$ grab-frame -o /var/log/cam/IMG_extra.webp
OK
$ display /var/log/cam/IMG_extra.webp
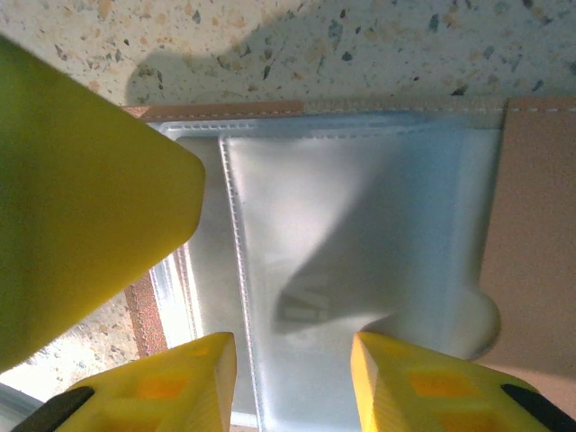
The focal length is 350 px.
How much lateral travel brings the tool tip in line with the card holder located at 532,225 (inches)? Right by 2.2 in
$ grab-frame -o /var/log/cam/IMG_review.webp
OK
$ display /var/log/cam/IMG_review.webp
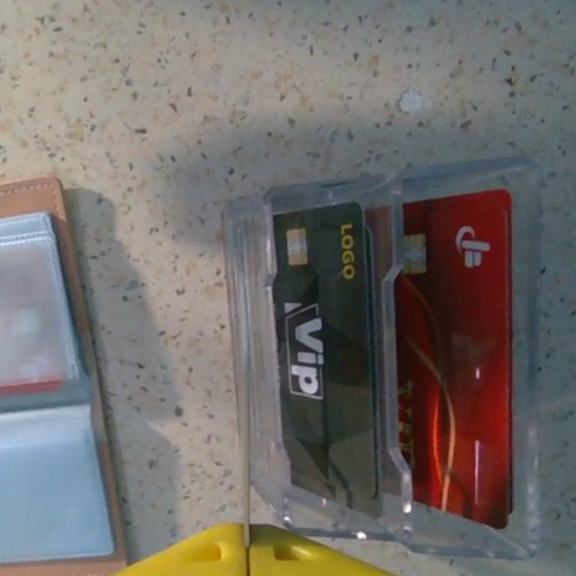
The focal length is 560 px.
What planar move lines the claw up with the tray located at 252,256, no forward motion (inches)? Right by 0.1 in, up by 0.5 in
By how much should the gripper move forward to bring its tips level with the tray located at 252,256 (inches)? About 5.0 in
